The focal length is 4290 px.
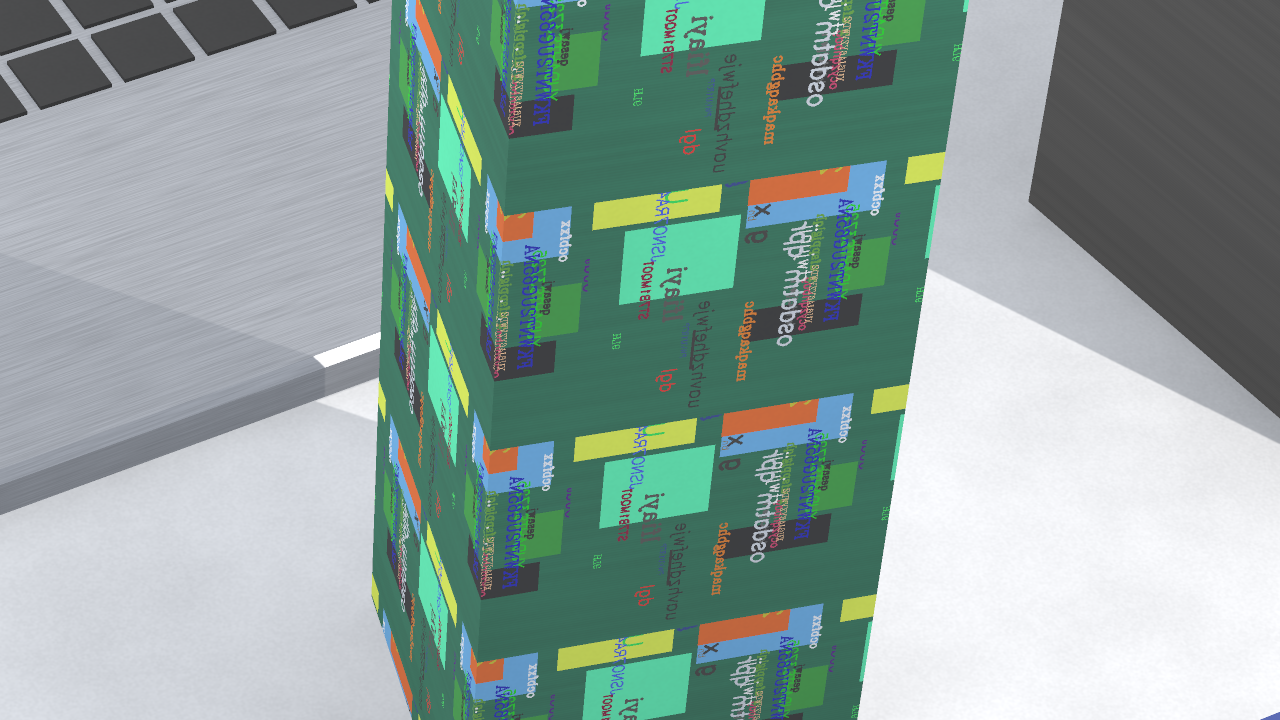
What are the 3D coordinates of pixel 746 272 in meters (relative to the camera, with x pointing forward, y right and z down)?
(0.666, 0.017, -0.014)

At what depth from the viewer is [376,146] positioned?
872mm

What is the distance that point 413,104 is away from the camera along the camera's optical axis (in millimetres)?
694

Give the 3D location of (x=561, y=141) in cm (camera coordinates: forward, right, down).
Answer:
(63.5, -1.2, -3.2)

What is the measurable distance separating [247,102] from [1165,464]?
201 mm

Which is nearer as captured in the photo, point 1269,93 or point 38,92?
point 1269,93

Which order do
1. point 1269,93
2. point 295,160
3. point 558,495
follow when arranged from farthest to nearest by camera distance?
point 295,160 → point 1269,93 → point 558,495

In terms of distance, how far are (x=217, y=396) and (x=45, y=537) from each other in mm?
43

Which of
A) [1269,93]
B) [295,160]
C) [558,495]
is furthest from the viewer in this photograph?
[295,160]

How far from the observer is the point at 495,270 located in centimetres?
65.4

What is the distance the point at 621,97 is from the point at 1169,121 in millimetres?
231

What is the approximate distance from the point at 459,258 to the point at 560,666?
3.17 inches

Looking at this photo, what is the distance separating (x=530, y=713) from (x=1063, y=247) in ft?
0.68

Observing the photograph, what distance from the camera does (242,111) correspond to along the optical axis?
877mm

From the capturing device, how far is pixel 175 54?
886 millimetres

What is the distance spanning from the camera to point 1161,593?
81.3cm

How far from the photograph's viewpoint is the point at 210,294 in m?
0.84

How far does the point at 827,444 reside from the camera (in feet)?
2.29

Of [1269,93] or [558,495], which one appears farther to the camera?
[1269,93]

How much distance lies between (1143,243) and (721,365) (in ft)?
0.67

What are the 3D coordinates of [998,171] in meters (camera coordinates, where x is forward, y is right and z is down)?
(0.897, 0.075, -0.039)

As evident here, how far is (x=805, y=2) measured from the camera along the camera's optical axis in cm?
63.0
